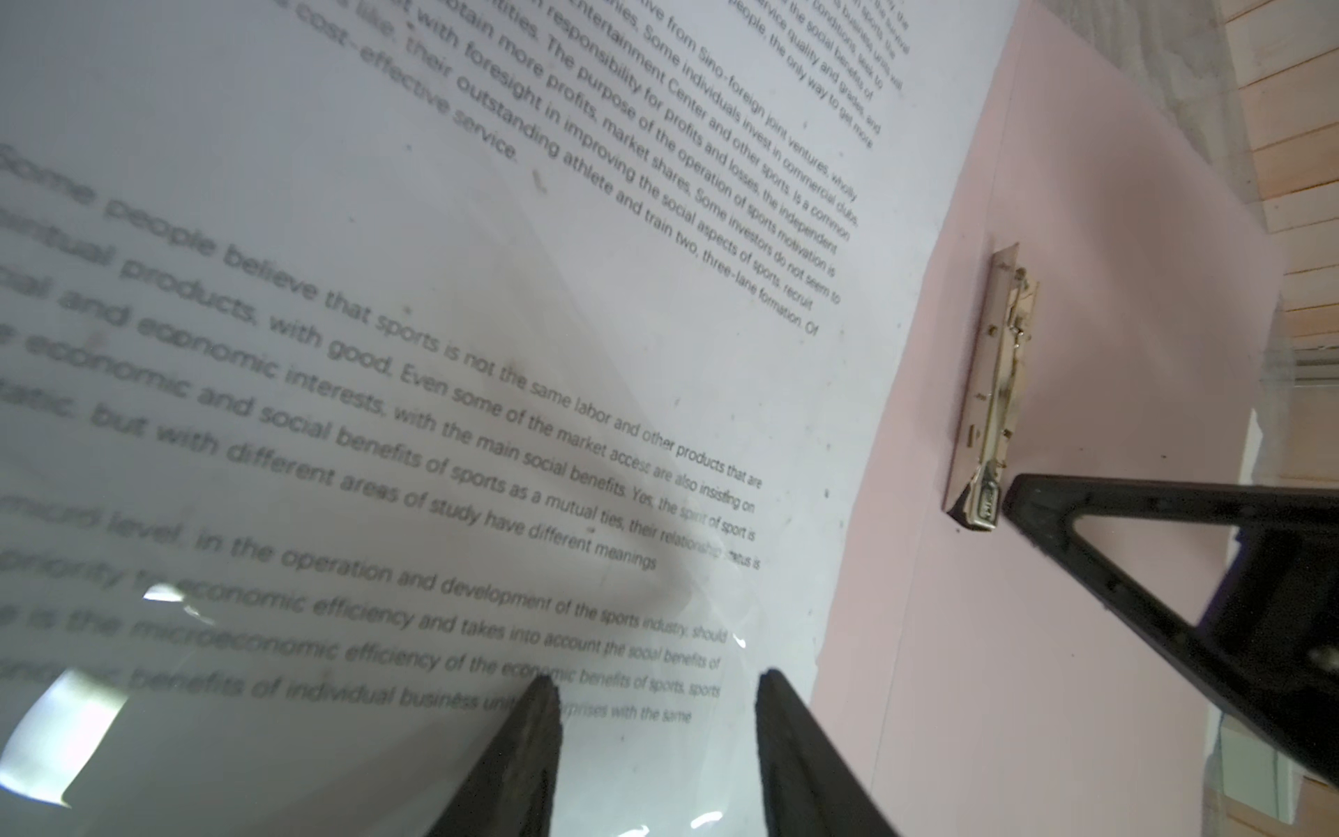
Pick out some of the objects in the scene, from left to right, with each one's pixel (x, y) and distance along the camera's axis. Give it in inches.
white printed paper: [372, 372], 3.1 in
pink folder: [973, 686], 7.1 in
metal binder clip mechanism: [974, 494], 6.4 in

